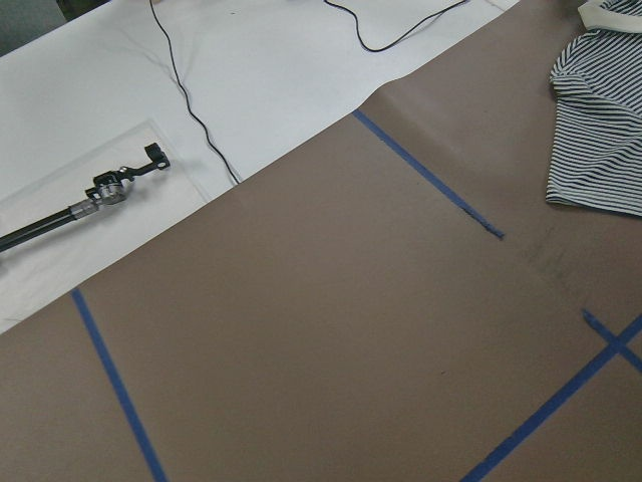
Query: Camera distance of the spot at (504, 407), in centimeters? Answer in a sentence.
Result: The spot at (504, 407) sits 42.2 centimeters from the camera.
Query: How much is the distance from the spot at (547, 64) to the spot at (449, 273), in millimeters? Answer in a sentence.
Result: As the crow flies, the spot at (547, 64) to the spot at (449, 273) is 342 millimeters.
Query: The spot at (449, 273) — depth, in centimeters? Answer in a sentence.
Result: Seen from the camera, the spot at (449, 273) lies at a depth of 49.2 centimeters.
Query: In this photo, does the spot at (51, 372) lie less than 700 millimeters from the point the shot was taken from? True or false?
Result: true
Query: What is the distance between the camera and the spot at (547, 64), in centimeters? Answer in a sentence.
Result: Looking through the camera, the spot at (547, 64) is about 62.0 centimeters away.
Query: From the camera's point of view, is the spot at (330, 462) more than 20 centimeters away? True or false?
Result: true
